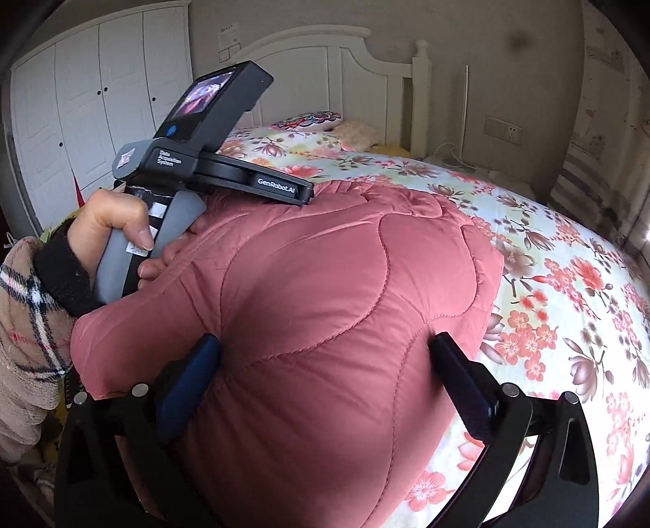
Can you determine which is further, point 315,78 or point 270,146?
point 315,78

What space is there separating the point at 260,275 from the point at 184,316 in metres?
0.05

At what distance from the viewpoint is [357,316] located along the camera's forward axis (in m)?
0.10

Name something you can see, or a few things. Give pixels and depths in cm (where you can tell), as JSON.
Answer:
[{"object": "pink padded coat", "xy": [332, 325], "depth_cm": 9.4}, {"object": "white wardrobe", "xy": [93, 102]}, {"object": "white headboard", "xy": [325, 60], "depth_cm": 92.5}]

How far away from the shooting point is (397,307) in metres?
0.10

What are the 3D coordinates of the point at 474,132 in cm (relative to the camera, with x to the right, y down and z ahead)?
(62.9, -58.1, 81.7)

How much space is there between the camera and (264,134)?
0.51 meters

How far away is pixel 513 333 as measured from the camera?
16.5 cm

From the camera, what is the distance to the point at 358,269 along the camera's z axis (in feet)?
0.36

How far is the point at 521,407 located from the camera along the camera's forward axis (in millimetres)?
52

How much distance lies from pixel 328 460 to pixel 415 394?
0.04m

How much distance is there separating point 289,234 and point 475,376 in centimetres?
11.3

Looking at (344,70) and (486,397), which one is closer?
(486,397)

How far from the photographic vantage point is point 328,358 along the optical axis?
8.5 centimetres

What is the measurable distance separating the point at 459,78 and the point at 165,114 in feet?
6.75

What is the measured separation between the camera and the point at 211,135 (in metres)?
0.13

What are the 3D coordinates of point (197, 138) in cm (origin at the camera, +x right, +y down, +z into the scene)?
(-7.8, -7.9, 12.3)

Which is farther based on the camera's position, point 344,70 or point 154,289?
point 344,70
